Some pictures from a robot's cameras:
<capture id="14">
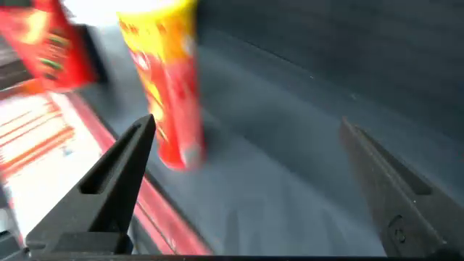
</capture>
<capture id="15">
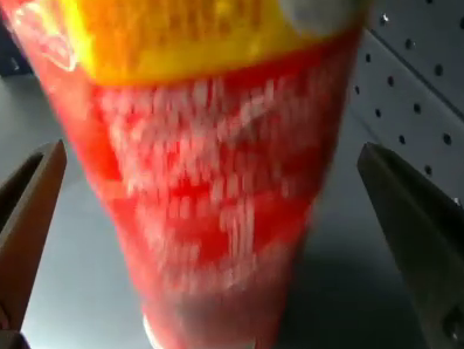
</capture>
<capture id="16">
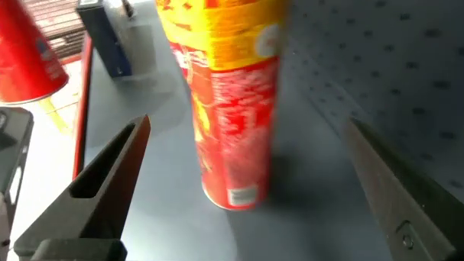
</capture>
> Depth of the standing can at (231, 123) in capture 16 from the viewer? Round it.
The standing can at (231, 123) in capture 16 lies at roughly 15 cm from the camera.
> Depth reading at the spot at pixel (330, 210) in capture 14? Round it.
The distance between the camera and the spot at pixel (330, 210) in capture 14 comes out to 29 cm.
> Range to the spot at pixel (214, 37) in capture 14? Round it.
From where the picture was taken, the spot at pixel (214, 37) in capture 14 is about 57 cm away.
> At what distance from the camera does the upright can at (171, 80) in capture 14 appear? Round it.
The upright can at (171, 80) in capture 14 has a depth from the camera of 23 cm.
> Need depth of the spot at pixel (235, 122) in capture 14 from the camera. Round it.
Seen from the camera, the spot at pixel (235, 122) in capture 14 lies at a depth of 40 cm.
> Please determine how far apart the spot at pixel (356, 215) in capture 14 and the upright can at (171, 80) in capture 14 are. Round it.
From the spot at pixel (356, 215) in capture 14 to the upright can at (171, 80) in capture 14 it is 27 cm.
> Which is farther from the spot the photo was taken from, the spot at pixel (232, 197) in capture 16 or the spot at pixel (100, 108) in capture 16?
Comparing the spot at pixel (232, 197) in capture 16 with the spot at pixel (100, 108) in capture 16, the object at greater depth is the spot at pixel (100, 108) in capture 16.
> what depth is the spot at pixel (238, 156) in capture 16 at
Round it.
The spot at pixel (238, 156) in capture 16 sits 17 cm from the camera.
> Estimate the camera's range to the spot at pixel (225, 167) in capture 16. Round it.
The spot at pixel (225, 167) in capture 16 appears at a camera distance of 18 cm.
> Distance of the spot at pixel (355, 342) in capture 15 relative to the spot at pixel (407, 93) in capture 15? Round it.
The segment joining the spot at pixel (407, 93) in capture 15 and the spot at pixel (355, 342) in capture 15 has a length of 14 cm.
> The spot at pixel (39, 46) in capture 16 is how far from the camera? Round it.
The distance between the camera and the spot at pixel (39, 46) in capture 16 comes out to 23 cm.
